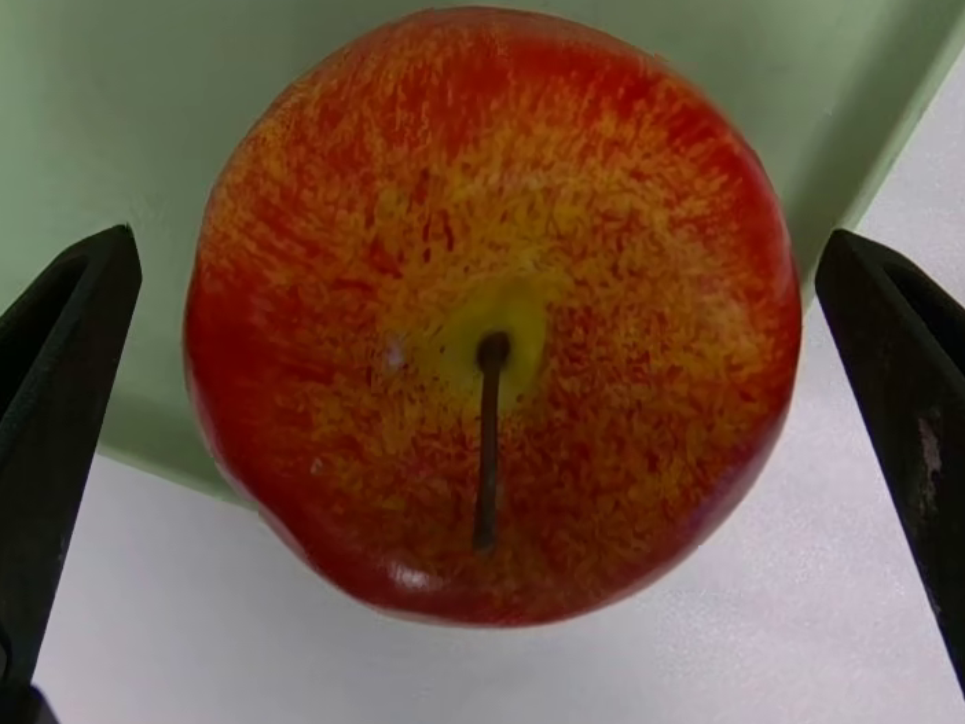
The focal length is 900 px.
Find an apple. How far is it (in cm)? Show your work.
Location: (491, 322)
Edges: (276, 100), (708, 532)
Apparent size = √((708 − 276)² + (532 − 100)²) = 611 px
Physical size ≈ 6.9 cm
Distance from the camera = focal length × physical size ÷ apparent size = 900 × 6.9 ÷ 611 = 10.2 cm
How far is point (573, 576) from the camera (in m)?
0.101
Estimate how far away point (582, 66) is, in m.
0.091
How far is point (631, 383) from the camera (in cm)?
9.4
